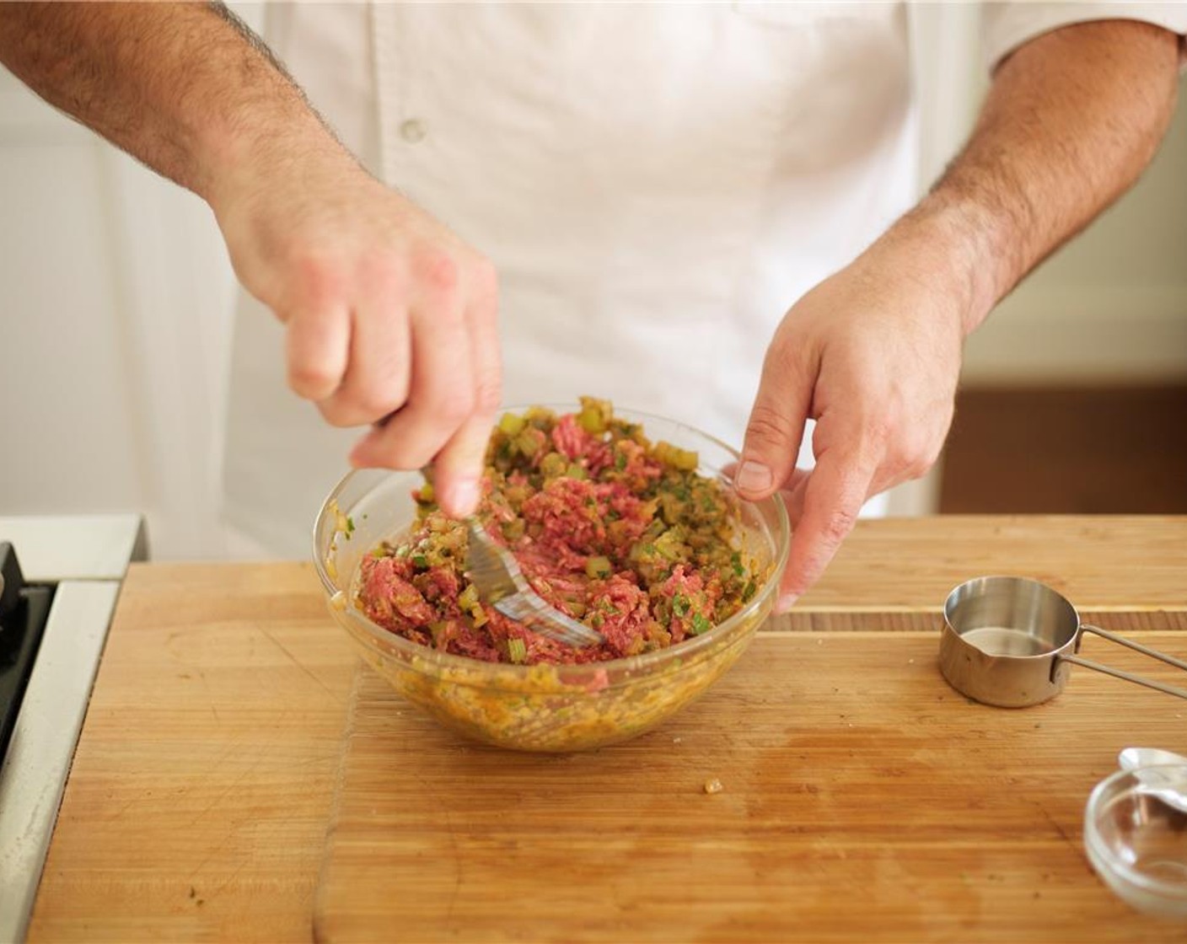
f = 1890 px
For this photo, is the metal fork or pixel <456, 180> closer to the camera? Reply in plain English. The metal fork is in front.
Between pixel <552, 378> and the raw ground beef seen at <570, 544>, how far is it? Reply in plain English. 28.0 cm or so.
Taking 60 cm as the threshold, is the raw ground beef beyond it from the camera? True or false? true
Need depth of pixel <925, 388> from the camera. Reply in plain English. Its depth is about 92.5 cm.
